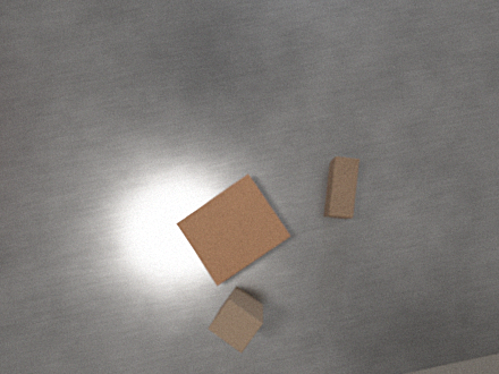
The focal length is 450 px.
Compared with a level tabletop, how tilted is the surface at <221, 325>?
1°

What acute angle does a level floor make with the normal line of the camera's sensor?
84°

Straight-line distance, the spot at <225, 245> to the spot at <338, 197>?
15 cm

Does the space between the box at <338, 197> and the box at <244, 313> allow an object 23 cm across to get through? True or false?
false

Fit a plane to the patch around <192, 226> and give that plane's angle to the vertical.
90°

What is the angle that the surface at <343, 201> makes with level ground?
0°

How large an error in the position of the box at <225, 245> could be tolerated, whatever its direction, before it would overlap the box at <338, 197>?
5 cm

